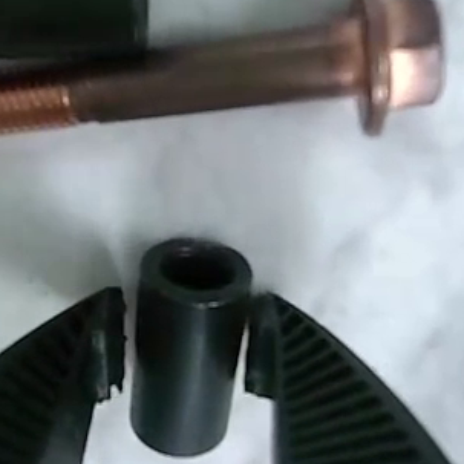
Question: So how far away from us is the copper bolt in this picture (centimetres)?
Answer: 8.5

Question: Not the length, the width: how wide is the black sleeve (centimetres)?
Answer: 1.7

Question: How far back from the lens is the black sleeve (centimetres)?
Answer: 10.7

